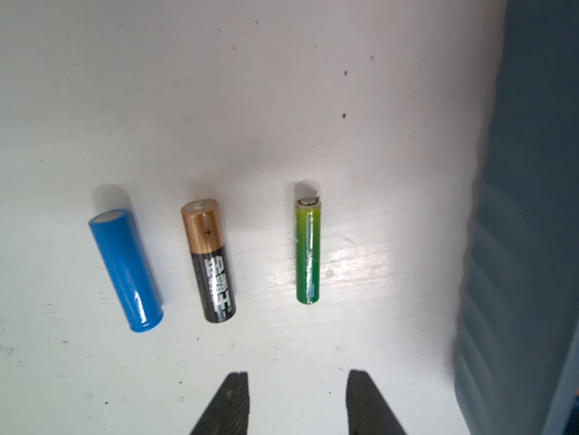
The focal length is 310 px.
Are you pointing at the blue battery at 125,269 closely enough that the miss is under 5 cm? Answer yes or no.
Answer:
no
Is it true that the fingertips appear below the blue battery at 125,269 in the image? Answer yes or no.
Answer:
yes
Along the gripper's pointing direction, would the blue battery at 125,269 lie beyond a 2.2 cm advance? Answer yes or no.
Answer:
yes
